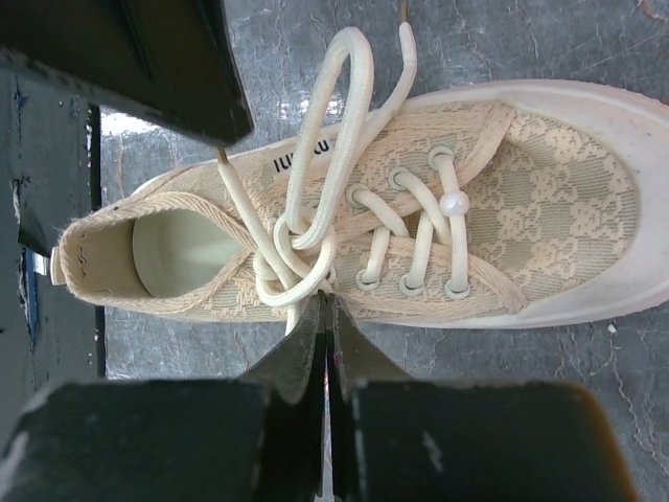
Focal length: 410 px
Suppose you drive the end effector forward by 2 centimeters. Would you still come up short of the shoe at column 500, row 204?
yes
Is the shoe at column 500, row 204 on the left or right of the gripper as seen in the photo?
right
